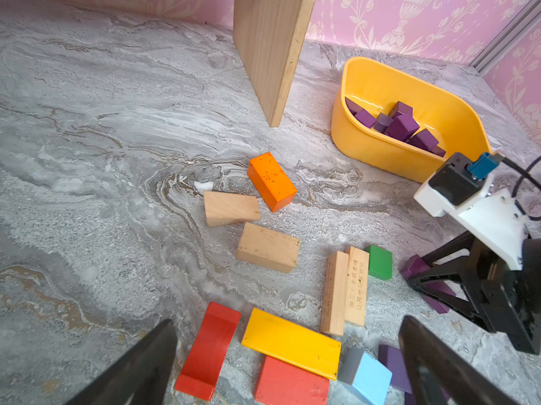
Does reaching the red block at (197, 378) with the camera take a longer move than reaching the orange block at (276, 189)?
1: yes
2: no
2: no
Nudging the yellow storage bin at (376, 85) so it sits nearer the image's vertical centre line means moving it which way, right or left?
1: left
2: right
1: left
